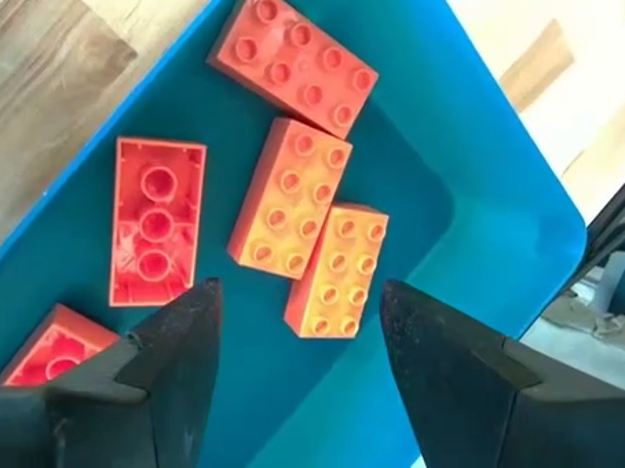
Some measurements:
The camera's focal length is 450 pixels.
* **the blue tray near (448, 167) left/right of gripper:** right
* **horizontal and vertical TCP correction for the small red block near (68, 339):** 8.9 cm left and 4.6 cm down
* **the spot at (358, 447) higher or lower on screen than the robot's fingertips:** lower
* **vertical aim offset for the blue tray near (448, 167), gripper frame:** 0.5 cm up
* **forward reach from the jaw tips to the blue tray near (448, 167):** 12.9 cm
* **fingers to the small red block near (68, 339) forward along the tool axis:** 5.1 cm
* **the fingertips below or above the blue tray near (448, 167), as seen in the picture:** below
